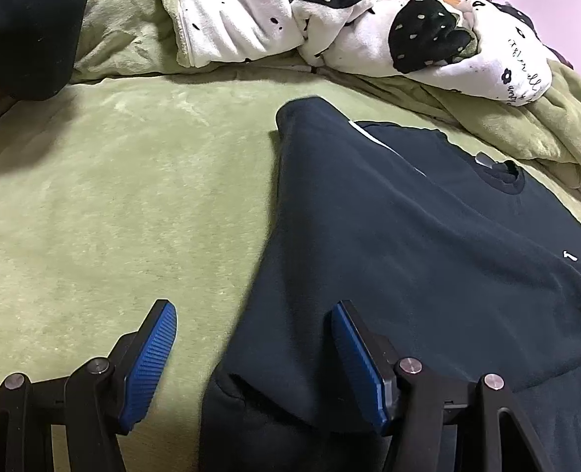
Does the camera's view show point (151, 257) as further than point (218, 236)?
No

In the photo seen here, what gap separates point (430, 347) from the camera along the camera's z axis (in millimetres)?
152

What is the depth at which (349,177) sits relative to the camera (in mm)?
193

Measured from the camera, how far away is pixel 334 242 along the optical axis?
0.160 m

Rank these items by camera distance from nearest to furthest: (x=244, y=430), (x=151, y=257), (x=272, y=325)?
(x=244, y=430), (x=272, y=325), (x=151, y=257)

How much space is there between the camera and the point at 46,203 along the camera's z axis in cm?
17.3

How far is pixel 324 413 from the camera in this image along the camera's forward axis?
0.369 feet

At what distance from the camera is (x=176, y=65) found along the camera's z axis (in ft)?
1.109

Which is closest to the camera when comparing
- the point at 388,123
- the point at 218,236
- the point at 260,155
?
the point at 218,236

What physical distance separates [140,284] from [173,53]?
12.78 inches

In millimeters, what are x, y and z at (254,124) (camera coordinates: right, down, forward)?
(-35, -114, 295)

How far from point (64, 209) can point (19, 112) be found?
22.0 centimetres

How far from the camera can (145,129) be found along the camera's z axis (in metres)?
0.260

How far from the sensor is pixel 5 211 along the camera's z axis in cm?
15.7

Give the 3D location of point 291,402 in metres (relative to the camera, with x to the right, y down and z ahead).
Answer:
(0.002, 0.069, 0.113)

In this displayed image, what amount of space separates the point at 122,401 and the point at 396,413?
70 mm

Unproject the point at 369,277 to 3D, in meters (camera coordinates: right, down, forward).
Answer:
(0.042, 0.022, 0.160)

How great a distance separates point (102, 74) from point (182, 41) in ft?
0.425

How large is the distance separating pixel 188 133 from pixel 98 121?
104 mm

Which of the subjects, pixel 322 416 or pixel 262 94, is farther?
pixel 262 94

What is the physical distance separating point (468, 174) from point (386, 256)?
220 mm

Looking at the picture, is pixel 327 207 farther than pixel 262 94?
No

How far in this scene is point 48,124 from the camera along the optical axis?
0.235 metres
